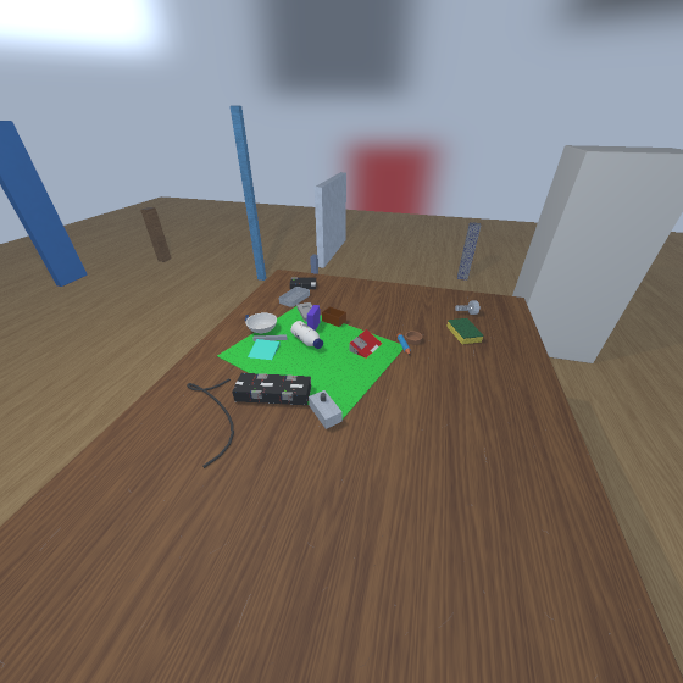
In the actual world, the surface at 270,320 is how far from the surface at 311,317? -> approx. 15.9 centimetres
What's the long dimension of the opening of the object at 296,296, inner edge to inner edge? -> approx. 11.7 centimetres
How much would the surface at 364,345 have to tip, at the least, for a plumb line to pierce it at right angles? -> approx. 26 deg
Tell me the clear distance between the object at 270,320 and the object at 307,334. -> approx. 6.1 centimetres
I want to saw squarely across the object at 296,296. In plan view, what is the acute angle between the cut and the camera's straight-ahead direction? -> approx. 59 deg
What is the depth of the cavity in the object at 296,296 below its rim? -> approx. 1.9 centimetres
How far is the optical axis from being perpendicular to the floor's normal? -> approx. 36 deg
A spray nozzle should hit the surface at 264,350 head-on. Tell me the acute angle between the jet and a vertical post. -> approx. 10 deg
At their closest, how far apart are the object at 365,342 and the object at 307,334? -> approx. 7.7 centimetres
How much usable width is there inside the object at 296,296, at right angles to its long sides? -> approx. 6.4 centimetres
